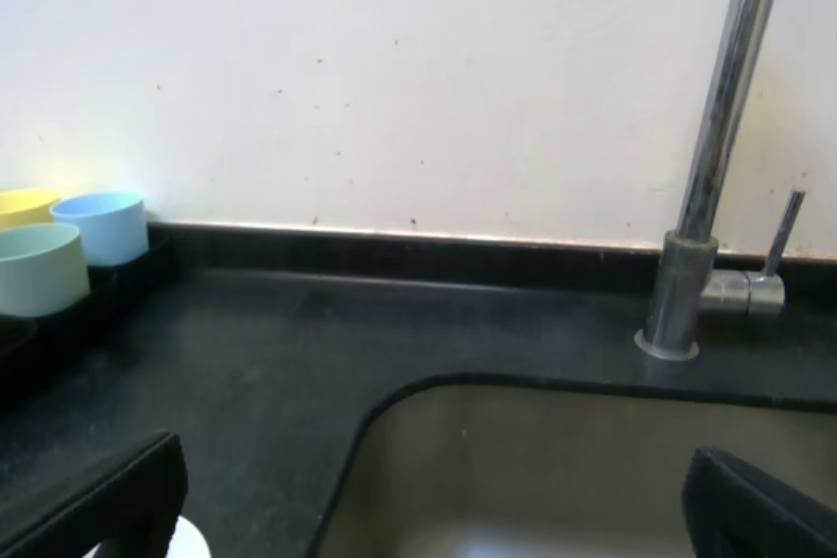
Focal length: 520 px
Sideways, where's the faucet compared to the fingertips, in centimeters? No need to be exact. Right by 18 cm
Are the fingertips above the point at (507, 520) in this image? Yes
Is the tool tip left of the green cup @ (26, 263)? No
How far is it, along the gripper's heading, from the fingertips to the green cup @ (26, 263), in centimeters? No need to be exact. 25 cm
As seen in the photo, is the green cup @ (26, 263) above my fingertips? Yes
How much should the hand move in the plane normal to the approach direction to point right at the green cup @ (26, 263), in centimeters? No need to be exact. Left by 30 cm, down by 8 cm
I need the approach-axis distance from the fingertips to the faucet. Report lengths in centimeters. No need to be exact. 26 cm
